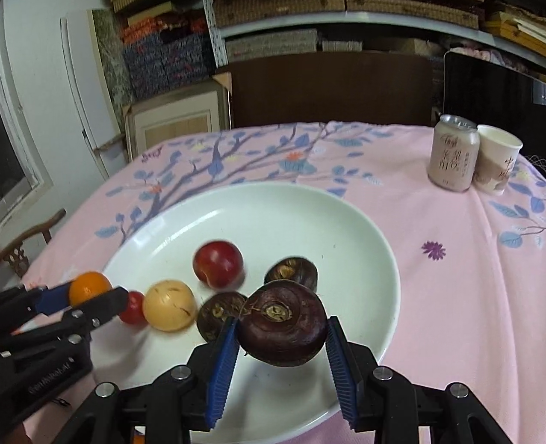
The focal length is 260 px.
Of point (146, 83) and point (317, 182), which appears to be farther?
point (146, 83)

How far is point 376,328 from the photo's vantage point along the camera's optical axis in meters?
0.142

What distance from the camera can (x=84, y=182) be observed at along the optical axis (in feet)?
3.616

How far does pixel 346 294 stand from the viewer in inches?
7.34

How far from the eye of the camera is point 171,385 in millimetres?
63

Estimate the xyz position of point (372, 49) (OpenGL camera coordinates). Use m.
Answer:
(0.395, 0.732, -0.868)

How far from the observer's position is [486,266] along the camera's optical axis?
7.45 inches

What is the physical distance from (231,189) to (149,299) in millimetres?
153

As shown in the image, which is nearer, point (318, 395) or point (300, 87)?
point (318, 395)

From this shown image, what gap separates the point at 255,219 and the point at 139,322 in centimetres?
15.4

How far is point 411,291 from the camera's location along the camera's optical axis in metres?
0.189

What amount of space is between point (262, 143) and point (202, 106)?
0.783 m

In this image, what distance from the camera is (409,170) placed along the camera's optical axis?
0.338 m

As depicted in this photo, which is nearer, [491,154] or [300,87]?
[491,154]

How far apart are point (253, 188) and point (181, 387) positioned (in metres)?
0.240

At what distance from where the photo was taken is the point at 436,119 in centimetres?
85.2

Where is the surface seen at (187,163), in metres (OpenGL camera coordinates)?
(-0.155, 0.108, -0.453)
